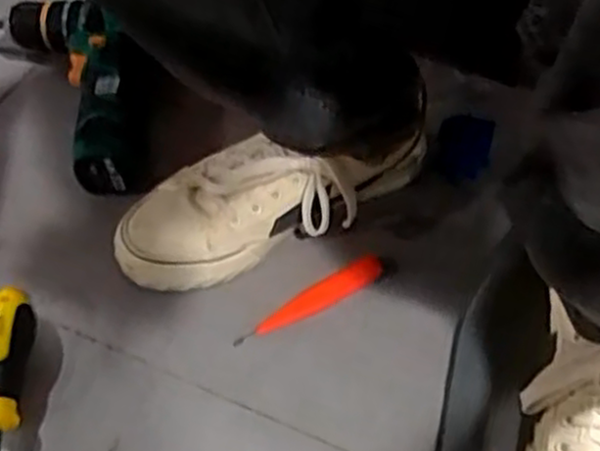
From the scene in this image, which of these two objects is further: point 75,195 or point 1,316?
point 75,195

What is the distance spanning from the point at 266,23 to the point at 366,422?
0.277 meters

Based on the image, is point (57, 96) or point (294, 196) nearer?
point (294, 196)

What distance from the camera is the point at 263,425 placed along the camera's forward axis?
0.517 meters

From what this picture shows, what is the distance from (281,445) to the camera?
509mm

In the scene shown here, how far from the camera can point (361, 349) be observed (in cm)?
55.7

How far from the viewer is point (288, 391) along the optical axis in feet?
1.761

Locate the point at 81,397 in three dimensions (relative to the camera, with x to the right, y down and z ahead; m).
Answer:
(-0.152, 0.120, 0.522)

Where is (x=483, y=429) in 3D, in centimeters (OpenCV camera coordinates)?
(12.2, 13.6, 49.5)

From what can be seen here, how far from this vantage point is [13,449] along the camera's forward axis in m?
0.489

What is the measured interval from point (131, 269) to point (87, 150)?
109mm

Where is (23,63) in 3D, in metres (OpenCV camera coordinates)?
(-0.262, -0.151, 0.745)

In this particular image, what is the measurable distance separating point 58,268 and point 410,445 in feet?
0.986

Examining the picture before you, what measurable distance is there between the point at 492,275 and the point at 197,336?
0.732 ft

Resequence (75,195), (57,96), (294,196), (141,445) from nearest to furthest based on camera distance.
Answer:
(141,445)
(294,196)
(75,195)
(57,96)

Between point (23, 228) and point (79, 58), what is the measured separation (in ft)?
0.543

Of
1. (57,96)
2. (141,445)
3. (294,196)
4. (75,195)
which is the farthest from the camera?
(57,96)

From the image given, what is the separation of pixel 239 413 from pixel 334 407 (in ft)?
0.222

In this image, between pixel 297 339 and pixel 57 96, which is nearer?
pixel 297 339

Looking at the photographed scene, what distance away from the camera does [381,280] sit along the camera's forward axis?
1.916ft

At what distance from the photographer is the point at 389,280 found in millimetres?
584

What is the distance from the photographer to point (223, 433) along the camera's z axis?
20.06 inches

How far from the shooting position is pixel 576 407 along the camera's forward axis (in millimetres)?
455
